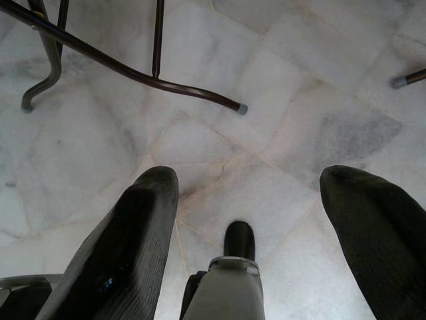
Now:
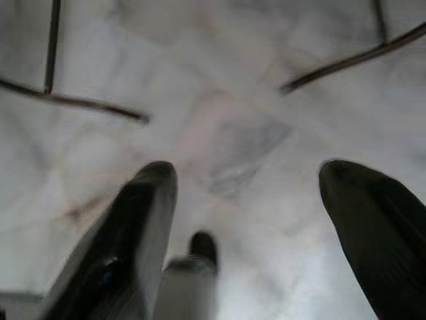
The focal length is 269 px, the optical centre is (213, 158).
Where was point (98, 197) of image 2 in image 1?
[192, 186]
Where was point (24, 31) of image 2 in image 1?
[119, 17]
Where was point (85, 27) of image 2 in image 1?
[178, 12]
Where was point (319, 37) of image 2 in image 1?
out of view
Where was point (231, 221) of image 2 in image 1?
hidden
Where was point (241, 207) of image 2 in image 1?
hidden
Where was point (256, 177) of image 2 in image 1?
hidden
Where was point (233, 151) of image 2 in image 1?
[340, 147]
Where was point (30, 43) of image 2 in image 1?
[125, 29]
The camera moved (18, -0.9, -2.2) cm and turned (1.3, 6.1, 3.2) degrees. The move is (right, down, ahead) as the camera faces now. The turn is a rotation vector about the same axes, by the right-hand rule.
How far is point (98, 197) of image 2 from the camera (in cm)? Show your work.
Match in image 1: (192, 186)
Lens distortion: small
With the camera's turn undone = (192, 186) rotated by (-1.3, -6.1, -3.2) degrees = (165, 195)
Disparity in x = 165 - 98 = 67 px
Pixels from centre = 165 - 213 = -48 px
Depth = (focal length * move right - pixels from centre * move ahead) / disparity = (269 * 18 - (-48) * (-2.2)) / 67 = (4842 - 105.6) / 67 = 4736.4 / 67 = 70.7 cm
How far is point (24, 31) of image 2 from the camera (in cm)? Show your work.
Match in image 1: (119, 17)
Lens distortion: small
With the camera's turn undone = (119, 17) rotated by (-1.3, -6.1, -3.2) degrees = (79, 25)
Disparity in x = 79 - 24 = 55 px
Pixels from centre = 79 - 213 = -134 px
Depth = (focal length * move right - pixels from centre * move ahead) / disparity = (269 * 18 - (-134) * (-2.2)) / 55 = (4842 - 294.8) / 55 = 4547.2 / 55 = 82.7 cm
